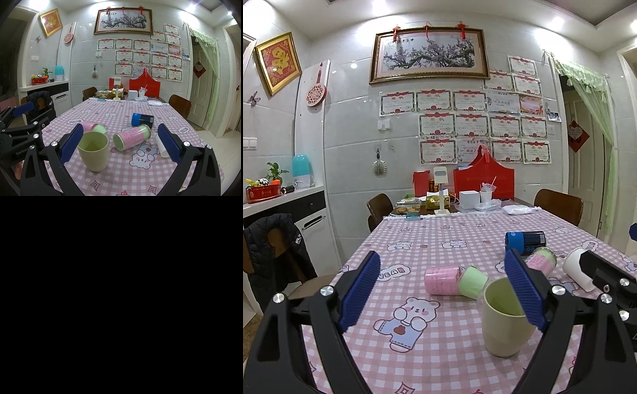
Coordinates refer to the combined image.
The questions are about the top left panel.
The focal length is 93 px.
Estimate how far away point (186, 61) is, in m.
1.182
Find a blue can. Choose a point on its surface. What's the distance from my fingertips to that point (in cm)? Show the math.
Where the fingertips would meet: at (121, 124), depth ≈ 12.9 cm
Blue can: at (142, 118), depth ≈ 44.0 cm
Forward = object depth - fingertip depth = 44.0 - 12.9 = 31.1 cm
Right of the fingertips ≈ 10.8 cm
Down from the fingertips ≈ 6.5 cm
Distance = sqrt(forward^2 + right^2 + down^2) = sqrt(31.1^2 + 10.8^2 + 6.5^2) = 33.6 cm
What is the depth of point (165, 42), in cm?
116.7
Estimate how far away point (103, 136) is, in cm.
22.8
